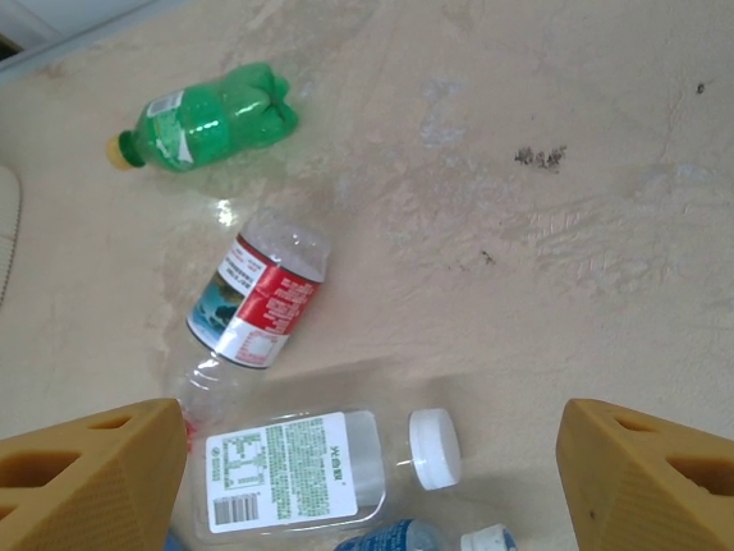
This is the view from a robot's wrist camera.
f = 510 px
gap between jaw tips and the green bottle (inches)? Just the number. 12.9
